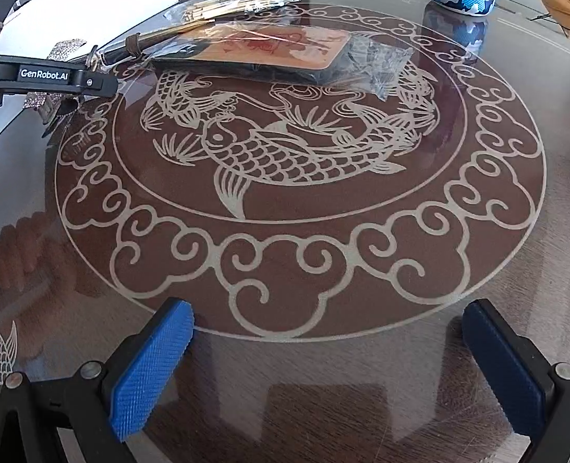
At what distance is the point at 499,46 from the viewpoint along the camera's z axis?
0.226m

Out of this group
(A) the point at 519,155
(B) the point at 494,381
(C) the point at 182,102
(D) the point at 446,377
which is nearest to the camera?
(B) the point at 494,381

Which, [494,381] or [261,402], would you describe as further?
[261,402]

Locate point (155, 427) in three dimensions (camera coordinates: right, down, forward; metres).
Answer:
(-0.051, 0.074, 0.099)

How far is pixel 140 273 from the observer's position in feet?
0.440

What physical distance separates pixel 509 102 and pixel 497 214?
112mm

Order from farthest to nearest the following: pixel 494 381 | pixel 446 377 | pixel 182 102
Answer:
pixel 182 102, pixel 446 377, pixel 494 381

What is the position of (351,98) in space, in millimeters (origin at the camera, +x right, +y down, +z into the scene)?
(40, -83, 184)

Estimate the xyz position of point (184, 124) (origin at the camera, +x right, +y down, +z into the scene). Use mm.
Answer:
(-64, -66, 187)

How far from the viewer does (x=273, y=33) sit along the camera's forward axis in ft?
0.732

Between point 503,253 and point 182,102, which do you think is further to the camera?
point 182,102

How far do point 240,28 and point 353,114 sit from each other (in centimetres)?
14.5

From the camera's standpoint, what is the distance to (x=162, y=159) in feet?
0.564

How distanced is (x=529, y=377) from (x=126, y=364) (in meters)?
0.106

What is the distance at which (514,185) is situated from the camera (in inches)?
5.40

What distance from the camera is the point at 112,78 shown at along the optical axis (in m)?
0.212

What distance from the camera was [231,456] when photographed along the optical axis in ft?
0.302

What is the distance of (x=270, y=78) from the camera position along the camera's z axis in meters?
0.205

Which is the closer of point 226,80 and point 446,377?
point 446,377

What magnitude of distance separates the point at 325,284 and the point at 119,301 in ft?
0.298

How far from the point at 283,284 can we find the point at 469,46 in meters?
0.273

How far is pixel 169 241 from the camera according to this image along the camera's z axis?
5.58 inches

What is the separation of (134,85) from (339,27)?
18.9 cm
